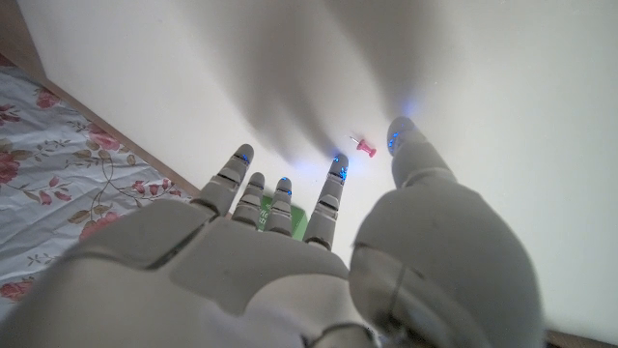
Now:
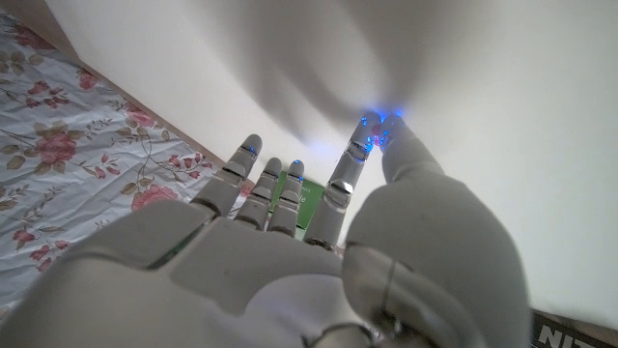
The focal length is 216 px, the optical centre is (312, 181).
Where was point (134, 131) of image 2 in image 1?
[95, 154]
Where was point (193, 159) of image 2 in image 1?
[160, 185]
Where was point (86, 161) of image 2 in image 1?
[29, 185]
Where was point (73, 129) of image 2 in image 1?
[20, 148]
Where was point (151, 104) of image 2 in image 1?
[119, 122]
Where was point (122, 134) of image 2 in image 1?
[79, 157]
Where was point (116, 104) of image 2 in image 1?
[77, 125]
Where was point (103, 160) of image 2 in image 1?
[52, 184]
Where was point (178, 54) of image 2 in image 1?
[158, 65]
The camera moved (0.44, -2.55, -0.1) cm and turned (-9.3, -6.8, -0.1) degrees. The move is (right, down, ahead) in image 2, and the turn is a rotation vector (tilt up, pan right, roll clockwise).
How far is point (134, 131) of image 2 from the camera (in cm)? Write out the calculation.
In image 1: (95, 154)
Lens distortion: small
Corrected for the turn = (95, 154) rotated by (9.3, 6.8, 0.1) degrees = (136, 122)
Disparity in y = 122 - 131 = -9 px, too small to triangulate
Depth by eye ~ 49.4 cm
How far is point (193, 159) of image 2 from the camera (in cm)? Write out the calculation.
In image 1: (160, 185)
Lens distortion: small
Corrected for the turn = (160, 185) rotated by (9.3, 6.8, 0.1) degrees = (194, 150)
Disparity in y = 150 - 159 = -9 px, too small to triangulate
Depth by eye ~ 55.5 cm
